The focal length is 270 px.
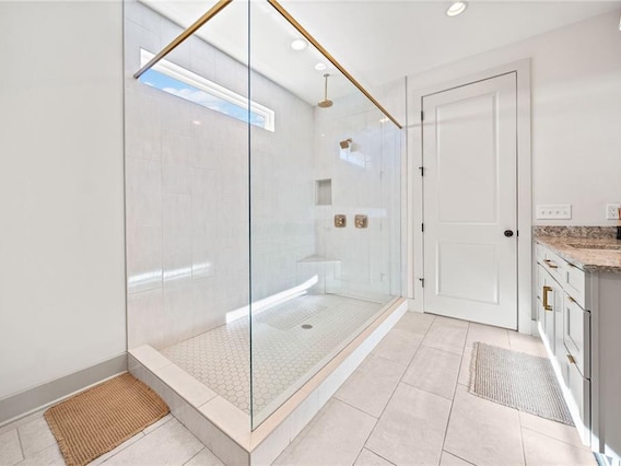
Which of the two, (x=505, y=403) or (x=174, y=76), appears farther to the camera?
(x=174, y=76)

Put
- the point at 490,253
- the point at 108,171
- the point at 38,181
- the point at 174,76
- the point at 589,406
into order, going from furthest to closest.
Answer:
the point at 490,253, the point at 174,76, the point at 108,171, the point at 38,181, the point at 589,406

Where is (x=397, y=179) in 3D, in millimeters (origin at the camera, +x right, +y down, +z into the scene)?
(985, -605, 3101)

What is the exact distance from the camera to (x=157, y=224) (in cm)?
198

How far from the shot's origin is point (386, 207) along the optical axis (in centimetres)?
301

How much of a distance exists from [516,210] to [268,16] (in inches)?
101

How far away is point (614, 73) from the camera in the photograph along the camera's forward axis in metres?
2.17

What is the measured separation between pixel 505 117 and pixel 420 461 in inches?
109

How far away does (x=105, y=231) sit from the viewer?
169 cm

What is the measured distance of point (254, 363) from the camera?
136 cm

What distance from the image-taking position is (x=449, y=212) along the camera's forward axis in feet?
9.18

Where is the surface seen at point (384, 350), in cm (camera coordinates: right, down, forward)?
(58, 93, 215)

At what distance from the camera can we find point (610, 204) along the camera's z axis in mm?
2190

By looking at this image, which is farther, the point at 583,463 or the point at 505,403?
the point at 505,403

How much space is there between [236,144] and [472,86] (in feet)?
7.69

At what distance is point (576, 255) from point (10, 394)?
2926 mm

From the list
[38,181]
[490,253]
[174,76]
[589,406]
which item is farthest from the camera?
[490,253]

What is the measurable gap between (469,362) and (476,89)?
245 centimetres

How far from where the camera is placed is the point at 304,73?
232cm

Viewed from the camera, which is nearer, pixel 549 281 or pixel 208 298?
pixel 549 281

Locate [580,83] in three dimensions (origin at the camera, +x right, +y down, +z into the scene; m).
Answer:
(2.18, -1.21, 2.27)

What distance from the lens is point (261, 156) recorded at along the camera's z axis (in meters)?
1.77

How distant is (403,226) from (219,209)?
79.0 inches
